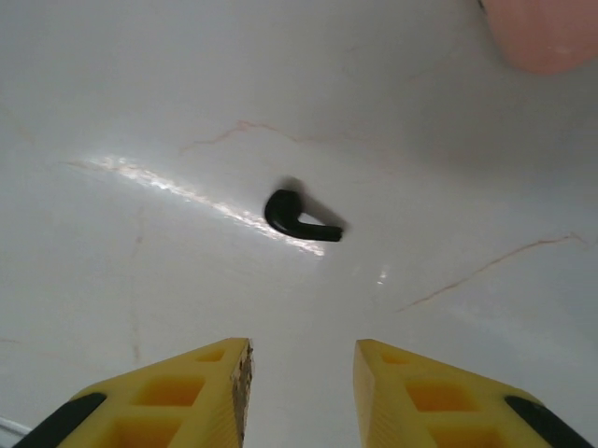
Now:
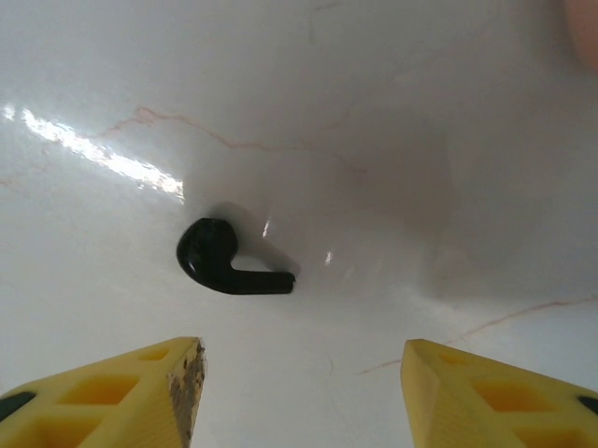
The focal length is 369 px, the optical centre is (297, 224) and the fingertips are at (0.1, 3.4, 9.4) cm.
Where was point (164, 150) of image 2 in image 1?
[255, 147]
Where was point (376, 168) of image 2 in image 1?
[391, 147]
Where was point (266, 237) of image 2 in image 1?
[322, 201]
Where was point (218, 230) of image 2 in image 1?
[289, 197]
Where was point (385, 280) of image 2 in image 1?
[408, 229]
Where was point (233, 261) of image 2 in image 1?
[299, 217]
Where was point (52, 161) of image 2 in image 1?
[184, 162]
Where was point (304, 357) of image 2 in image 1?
[353, 296]
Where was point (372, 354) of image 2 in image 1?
[404, 293]
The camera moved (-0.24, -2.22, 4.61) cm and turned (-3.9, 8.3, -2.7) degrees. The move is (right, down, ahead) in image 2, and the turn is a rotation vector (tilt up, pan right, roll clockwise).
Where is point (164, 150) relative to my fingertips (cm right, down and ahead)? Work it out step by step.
In image 1: (255, 147)
Lens distortion: small
With the camera's turn undone = (255, 147) rotated by (3.9, -8.3, 2.7) degrees = (203, 115)
Parallax in x = 203 − 164 = 39 px
Pixels from centre = 203 − 297 = -94 px
Depth = (focal length × move right − pixels from centre × move ahead) ÷ parallax = (369 × (-0.24) − (-94) × 4.61) ÷ 39 = (-88.56 − (-433.34)) ÷ 39 = 344.78 ÷ 39 = 8.8 cm
Right of the camera = (x − centre x) × depth ÷ focal length = (164 − 297) × 8.8 ÷ 369 = -3.2 cm
Down from the camera = (y − centre y) × depth ÷ focal length = (150 − 224) × 8.8 ÷ 369 = -1.8 cm
From the fingertips = (right, down, depth) − fingertips = (-3.2, -1.8, 8.8) − (0.1, 3.4, 9.4) = (-3.3, -5.2, -0.6) cm
Would closing now pinch that exact spot? no
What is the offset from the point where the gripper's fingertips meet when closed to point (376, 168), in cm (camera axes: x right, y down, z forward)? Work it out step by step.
In image 1: (391, 147)
Lens distortion: small
With the camera's turn undone = (391, 147) rotated by (3.9, -8.3, 2.7) degrees = (341, 126)
Parallax in y = 126 − 168 = -42 px
Pixels from centre = 126 − 224 = -98 px
Depth = (focal length × move down − pixels from centre × move ahead) ÷ parallax = (369 × (-2.22) − (-98) × 4.61) ÷ (-42) = (-819.18 − (-451.78)) ÷ (-42) = -367.4 ÷ (-42) = 8.7 cm
Right of the camera = (x − centre x) × depth ÷ focal length = (376 − 297) × 8.7 ÷ 369 = 1.9 cm
Down from the camera = (y − centre y) × depth ÷ focal length = (168 − 224) × 8.7 ÷ 369 = -1.3 cm
From the fingertips = (right, down, depth) − fingertips = (1.9, -1.3, 8.7) − (0.1, 3.4, 9.4) = (1.8, -4.7, -0.7) cm
Would closing now pinch that exact spot? no
